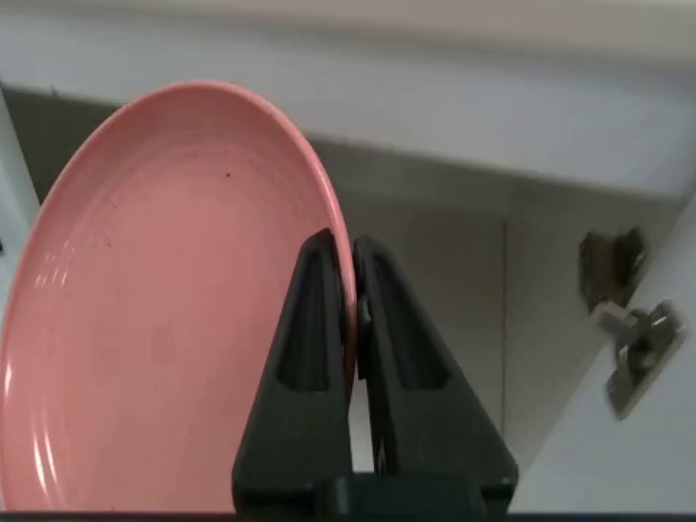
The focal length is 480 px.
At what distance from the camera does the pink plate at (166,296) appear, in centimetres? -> ~16.3 centimetres
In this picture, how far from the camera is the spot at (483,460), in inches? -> ~2.7 inches
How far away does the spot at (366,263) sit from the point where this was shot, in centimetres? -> ~10.4 centimetres
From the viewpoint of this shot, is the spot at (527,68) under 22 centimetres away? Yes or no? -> yes
